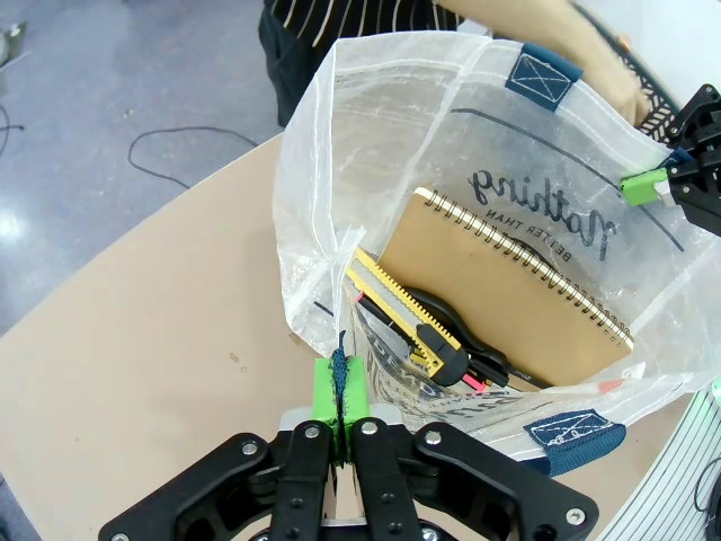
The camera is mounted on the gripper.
[request] What's the 3D distance the spot at pixel [660, 466] to the spot at pixel [85, 143]?
[reply] about 78.8 inches
[request] How far away does the spot at pixel [85, 143] sit from the point where this was shot?
[reply] about 54.3 inches
[request] Please report the distance between the lens and the spot at pixel [222, 284].
[reply] about 14.8 inches
[request] What distance is the spot at pixel [555, 373] from the camera at?
[reply] about 13.0 inches
[request] Is the spot at pixel [207, 65] less than 30 inches from the camera?
[reply] no
[request] how far away is the spot at pixel [660, 466] from the camera in this shot
[reply] about 14.9 inches
[request] Estimate the camera's range to the spot at pixel [183, 54].
[reply] about 61.4 inches
